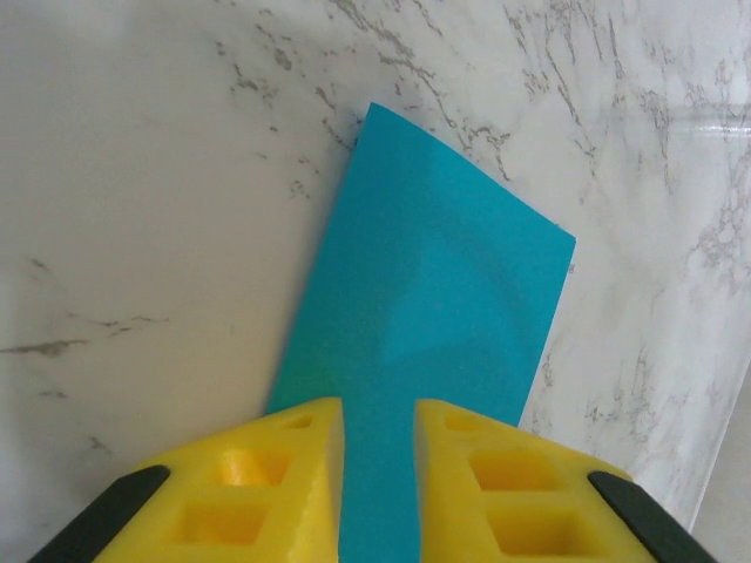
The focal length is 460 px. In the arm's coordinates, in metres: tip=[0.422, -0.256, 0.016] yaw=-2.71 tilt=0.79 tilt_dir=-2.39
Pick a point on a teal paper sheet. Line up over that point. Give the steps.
Teal paper sheet: at (439, 275)
Where the gripper would land: (364, 413)
Error right in the picture ≈ 0.021 m
Error up in the picture ≈ 0.027 m
Picture right, in the arm's axes = (cos(yaw), sin(yaw)) = (cos(-2.71), sin(-2.71)) = (-0.908, -0.418)
Picture up, in the arm's axes = (-sin(yaw), cos(yaw)) = (0.418, -0.908)
Move = error right * picture right + error up * picture up = 0.021 * (-0.908, -0.418) + 0.027 * (0.418, -0.908) = (-0.008, -0.033) m
Target = tip + move = (0.422, -0.256) + (-0.008, -0.033) = (0.414, -0.289) m
Distance to move = sqrt((-0.008)^2 + (-0.033)^2) = 0.034 m
Lined up before moving (within 0.02 m)? 0.034 >= 0.02, so no
